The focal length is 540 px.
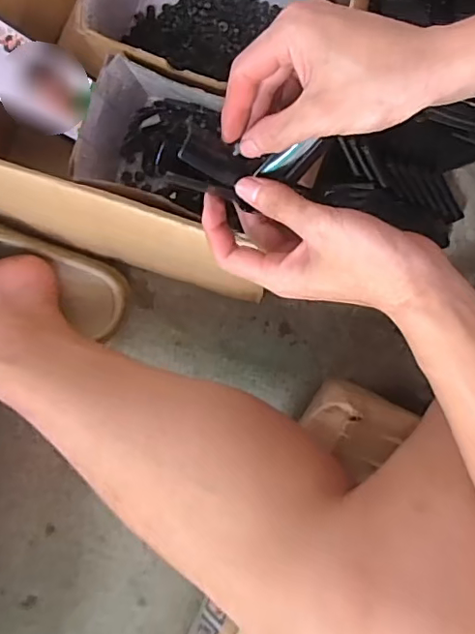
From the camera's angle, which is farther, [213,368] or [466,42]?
[213,368]

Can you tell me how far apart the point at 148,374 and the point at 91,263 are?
0.474ft

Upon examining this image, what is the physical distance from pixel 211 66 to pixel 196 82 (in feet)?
0.315

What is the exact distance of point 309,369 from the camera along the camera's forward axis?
55.6cm

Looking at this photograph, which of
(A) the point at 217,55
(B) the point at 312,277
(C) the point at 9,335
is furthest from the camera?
(A) the point at 217,55

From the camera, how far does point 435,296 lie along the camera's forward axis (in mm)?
302

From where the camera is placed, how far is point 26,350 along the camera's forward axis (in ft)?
1.516

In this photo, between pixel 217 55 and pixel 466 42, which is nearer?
pixel 466 42

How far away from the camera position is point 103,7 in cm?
49.1

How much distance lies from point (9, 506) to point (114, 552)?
0.346 ft

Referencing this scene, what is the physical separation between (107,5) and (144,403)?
383mm

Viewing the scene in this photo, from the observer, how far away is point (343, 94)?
0.272 metres

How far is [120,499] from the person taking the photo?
40.8 cm

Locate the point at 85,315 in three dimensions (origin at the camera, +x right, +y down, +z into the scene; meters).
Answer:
(-0.142, -0.009, 0.532)

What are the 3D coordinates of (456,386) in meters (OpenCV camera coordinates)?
(0.119, 0.034, 0.301)

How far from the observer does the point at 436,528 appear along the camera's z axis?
0.326m

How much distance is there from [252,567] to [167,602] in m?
0.249

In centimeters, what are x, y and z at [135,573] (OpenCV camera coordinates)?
(-9.0, 22.2, 56.4)

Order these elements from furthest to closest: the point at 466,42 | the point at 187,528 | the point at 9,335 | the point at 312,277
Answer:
the point at 9,335 > the point at 187,528 > the point at 312,277 > the point at 466,42

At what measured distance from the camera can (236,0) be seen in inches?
21.00

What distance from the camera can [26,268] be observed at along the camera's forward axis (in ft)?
1.652

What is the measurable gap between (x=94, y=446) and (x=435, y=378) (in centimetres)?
24.5

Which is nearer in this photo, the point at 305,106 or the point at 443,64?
the point at 443,64
